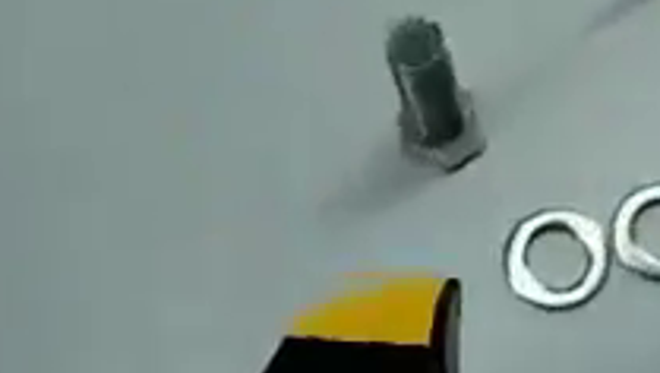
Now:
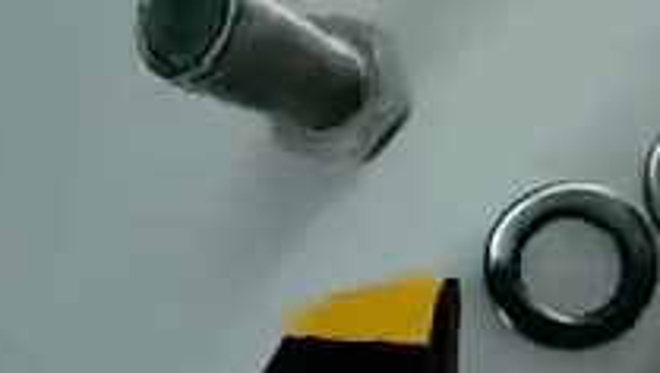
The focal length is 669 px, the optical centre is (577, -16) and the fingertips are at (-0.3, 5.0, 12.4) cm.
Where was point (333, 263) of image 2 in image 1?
[399, 238]
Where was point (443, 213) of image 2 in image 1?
[487, 214]
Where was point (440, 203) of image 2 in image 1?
[487, 208]
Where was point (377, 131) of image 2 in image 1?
[461, 155]
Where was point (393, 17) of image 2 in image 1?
[482, 96]
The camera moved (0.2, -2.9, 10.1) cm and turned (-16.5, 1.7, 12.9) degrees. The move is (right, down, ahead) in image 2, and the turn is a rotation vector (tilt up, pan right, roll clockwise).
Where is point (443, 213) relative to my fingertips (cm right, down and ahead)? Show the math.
In image 1: (487, 214)
Lens distortion: significant, but it mostly cancels in the depth
With the camera's turn undone = (487, 214) rotated by (16.5, -1.7, -12.9) degrees = (502, 30)
Shift in y = 30 - 213 = -183 px
Pixels from centre = 30 - (-16) = 46 px
Depth = (focal length * move down - pixels from centre * move ahead) / shift = (669 * (-2.9) - 46 * 10.1) / (-183) = (-1940.1 - 464.6) / (-183) = -2404.7 / (-183) = 13.1 cm
Right of the camera: about -2.8 cm
Down from the camera: about 4.7 cm
Offset = (right, down, depth) - fingertips = (-2.8, 4.7, 13.1) - (-0.3, 5.0, 12.4) = (-2.5, -0.3, 0.7) cm
Between the fingers? maybe
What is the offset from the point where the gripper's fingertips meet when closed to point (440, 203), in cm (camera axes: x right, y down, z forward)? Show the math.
In image 1: (487, 208)
Lens distortion: significant, but it mostly cancels in the depth
With the camera's turn undone = (487, 208) rotated by (16.5, -1.7, -12.9) degrees = (501, 25)
Shift in y = 25 - 203 = -178 px
Pixels from centre = 25 - (-16) = 41 px
Depth = (focal length * move down - pixels from centre * move ahead) / shift = (669 * (-2.9) - 41 * 10.1) / (-178) = (-1940.1 - 414.1) / (-178) = -2354.2 / (-178) = 13.2 cm
Right of the camera: about -2.8 cm
Down from the camera: about 4.6 cm
Offset = (right, down, depth) - fingertips = (-2.8, 4.6, 13.2) - (-0.3, 5.0, 12.4) = (-2.5, -0.4, 0.8) cm
Between the fingers? maybe
